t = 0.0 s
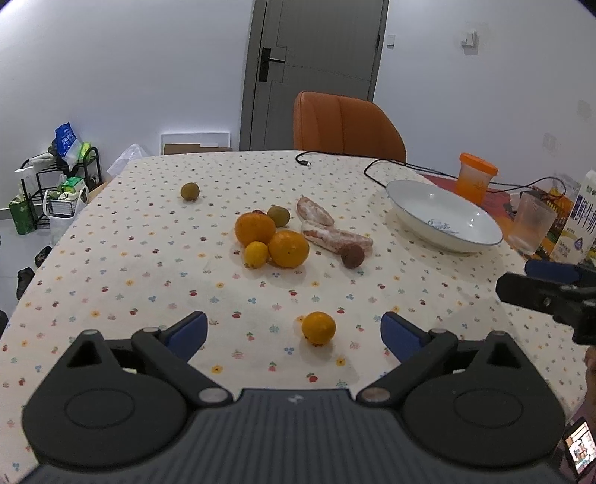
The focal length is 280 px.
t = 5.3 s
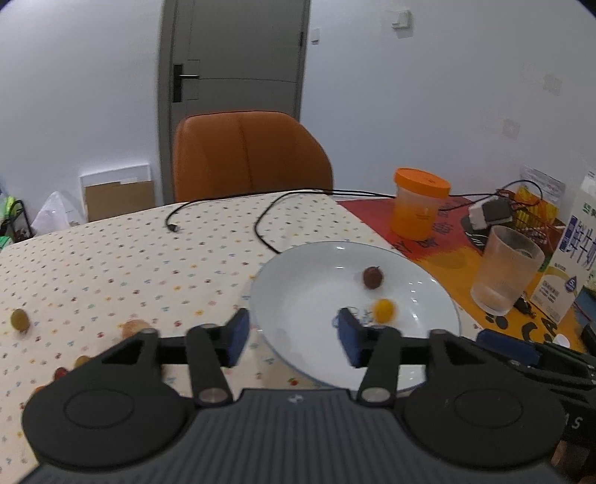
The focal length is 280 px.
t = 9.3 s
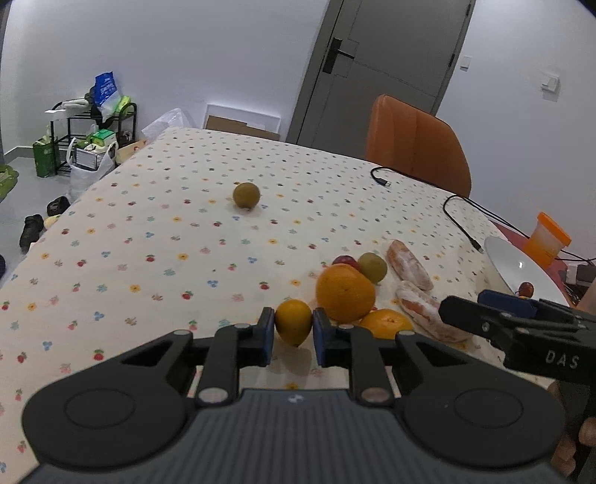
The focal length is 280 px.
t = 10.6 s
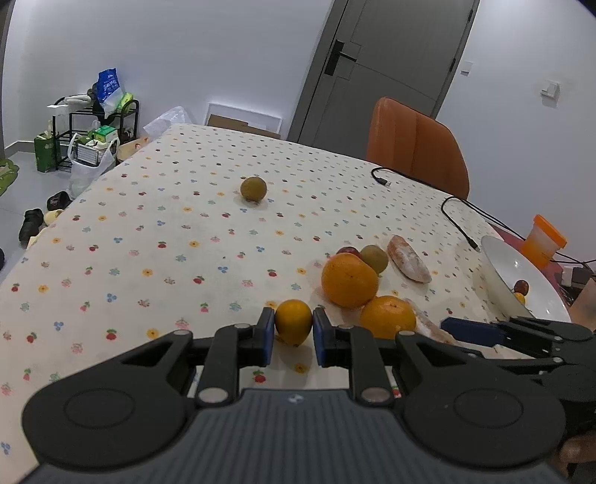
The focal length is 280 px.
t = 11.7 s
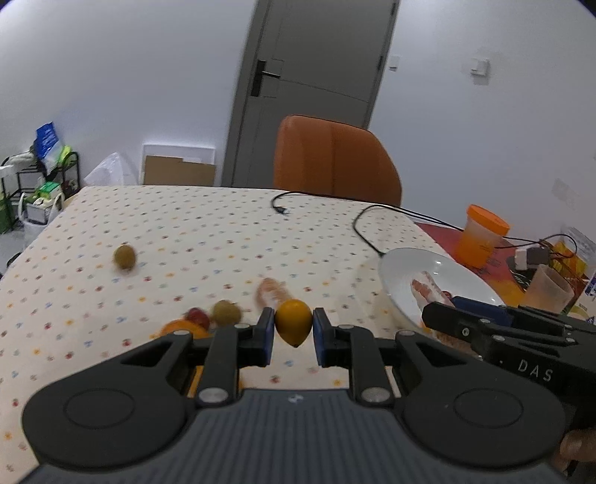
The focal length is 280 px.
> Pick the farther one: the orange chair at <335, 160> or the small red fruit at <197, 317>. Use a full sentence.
Between the orange chair at <335, 160> and the small red fruit at <197, 317>, the one lying at greater depth is the orange chair.
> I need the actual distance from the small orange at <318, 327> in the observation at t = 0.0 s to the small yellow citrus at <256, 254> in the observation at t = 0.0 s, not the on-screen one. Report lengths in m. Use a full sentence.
distance from the small orange at <318, 327> in the observation at t = 0.0 s to the small yellow citrus at <256, 254> in the observation at t = 0.0 s is roughly 0.101 m
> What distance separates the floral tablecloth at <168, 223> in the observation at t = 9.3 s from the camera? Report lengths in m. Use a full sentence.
Along the camera's viewing axis, the floral tablecloth at <168, 223> in the observation at t = 9.3 s is 0.227 m out.
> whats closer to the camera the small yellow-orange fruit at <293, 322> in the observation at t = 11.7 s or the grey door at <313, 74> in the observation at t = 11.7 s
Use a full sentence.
Of the small yellow-orange fruit at <293, 322> in the observation at t = 11.7 s and the grey door at <313, 74> in the observation at t = 11.7 s, the shallower in depth is the small yellow-orange fruit.
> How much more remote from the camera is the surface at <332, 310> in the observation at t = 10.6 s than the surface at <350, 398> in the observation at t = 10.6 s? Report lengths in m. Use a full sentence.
The range offset of the surface at <332, 310> in the observation at t = 10.6 s beyond the surface at <350, 398> in the observation at t = 10.6 s is 0.142 m.
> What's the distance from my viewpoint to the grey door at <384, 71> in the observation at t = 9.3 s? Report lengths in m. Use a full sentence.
The grey door at <384, 71> in the observation at t = 9.3 s has a depth from the camera of 1.373 m.
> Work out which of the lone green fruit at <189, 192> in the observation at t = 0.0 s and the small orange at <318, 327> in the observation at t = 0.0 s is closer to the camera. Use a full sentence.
Out of the lone green fruit at <189, 192> in the observation at t = 0.0 s and the small orange at <318, 327> in the observation at t = 0.0 s, closest to the camera is the small orange.
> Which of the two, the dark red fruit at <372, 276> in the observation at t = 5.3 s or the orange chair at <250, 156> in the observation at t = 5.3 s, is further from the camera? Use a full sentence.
For the dark red fruit at <372, 276> in the observation at t = 5.3 s versus the orange chair at <250, 156> in the observation at t = 5.3 s, the deeper object is the orange chair.
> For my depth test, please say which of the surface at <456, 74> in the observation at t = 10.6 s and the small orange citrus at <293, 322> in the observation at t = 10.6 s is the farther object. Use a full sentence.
When the surface at <456, 74> in the observation at t = 10.6 s and the small orange citrus at <293, 322> in the observation at t = 10.6 s are compared by camera distance, the farther is the surface at <456, 74> in the observation at t = 10.6 s.
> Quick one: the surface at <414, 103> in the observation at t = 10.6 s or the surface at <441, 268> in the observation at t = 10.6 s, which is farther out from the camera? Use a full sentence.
Depth comparison of the surface at <441, 268> in the observation at t = 10.6 s and the surface at <414, 103> in the observation at t = 10.6 s: the farther is the surface at <414, 103> in the observation at t = 10.6 s.
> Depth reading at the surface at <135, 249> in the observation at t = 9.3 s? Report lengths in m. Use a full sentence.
The distance from the camera to the surface at <135, 249> in the observation at t = 9.3 s is 0.192 m.
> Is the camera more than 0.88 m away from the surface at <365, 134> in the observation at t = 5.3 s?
yes
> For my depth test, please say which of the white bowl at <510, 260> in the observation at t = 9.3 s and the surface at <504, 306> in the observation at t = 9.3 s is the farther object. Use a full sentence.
Given the white bowl at <510, 260> in the observation at t = 9.3 s and the surface at <504, 306> in the observation at t = 9.3 s, the farther one from the lens is the white bowl at <510, 260> in the observation at t = 9.3 s.
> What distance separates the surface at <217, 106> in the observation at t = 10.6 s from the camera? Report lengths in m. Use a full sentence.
The camera sees the surface at <217, 106> in the observation at t = 10.6 s at a depth of 1.463 m.
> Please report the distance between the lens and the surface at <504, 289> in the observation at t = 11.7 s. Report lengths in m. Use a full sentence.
Along the camera's viewing axis, the surface at <504, 289> in the observation at t = 11.7 s is 0.438 m out.
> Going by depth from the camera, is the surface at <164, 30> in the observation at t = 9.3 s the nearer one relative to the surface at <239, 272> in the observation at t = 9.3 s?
no
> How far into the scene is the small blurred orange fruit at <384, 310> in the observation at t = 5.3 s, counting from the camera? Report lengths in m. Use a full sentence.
The small blurred orange fruit at <384, 310> in the observation at t = 5.3 s lies at roughly 0.266 m from the camera.
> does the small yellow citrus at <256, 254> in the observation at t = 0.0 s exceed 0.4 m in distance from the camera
no
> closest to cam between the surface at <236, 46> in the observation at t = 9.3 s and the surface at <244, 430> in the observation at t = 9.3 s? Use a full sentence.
Of the surface at <236, 46> in the observation at t = 9.3 s and the surface at <244, 430> in the observation at t = 9.3 s, the lower depth value goes to the surface at <244, 430> in the observation at t = 9.3 s.
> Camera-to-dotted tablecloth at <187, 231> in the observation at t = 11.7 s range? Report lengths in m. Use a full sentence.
The camera is separated from the dotted tablecloth at <187, 231> in the observation at t = 11.7 s by 0.364 m.
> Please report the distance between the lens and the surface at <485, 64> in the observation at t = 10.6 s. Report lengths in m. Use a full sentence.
As far as I can tell, the surface at <485, 64> in the observation at t = 10.6 s is 1.051 m from the camera.
